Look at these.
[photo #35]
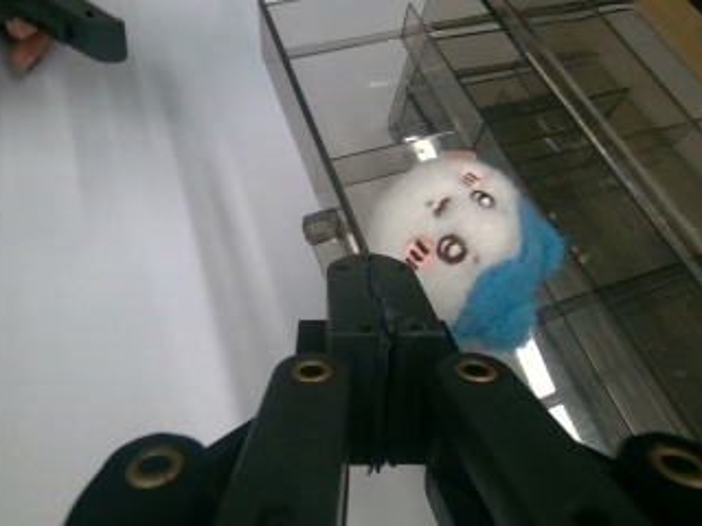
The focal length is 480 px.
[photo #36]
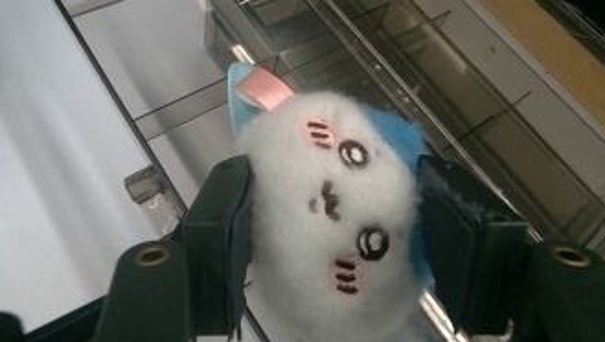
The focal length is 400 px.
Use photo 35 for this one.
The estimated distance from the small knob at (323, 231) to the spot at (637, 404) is 0.125 meters.
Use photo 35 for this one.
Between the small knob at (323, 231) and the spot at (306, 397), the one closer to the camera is the spot at (306, 397).
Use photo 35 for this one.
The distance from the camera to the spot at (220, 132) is 0.272 meters.
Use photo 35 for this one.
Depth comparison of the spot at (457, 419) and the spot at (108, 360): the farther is the spot at (108, 360).
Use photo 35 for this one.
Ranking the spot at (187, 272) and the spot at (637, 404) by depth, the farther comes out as the spot at (187, 272).
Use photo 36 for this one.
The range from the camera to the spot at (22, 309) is 0.183 meters.
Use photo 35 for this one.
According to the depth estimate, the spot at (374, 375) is 0.078 meters from the camera.
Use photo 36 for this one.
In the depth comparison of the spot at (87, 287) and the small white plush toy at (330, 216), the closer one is the small white plush toy at (330, 216).
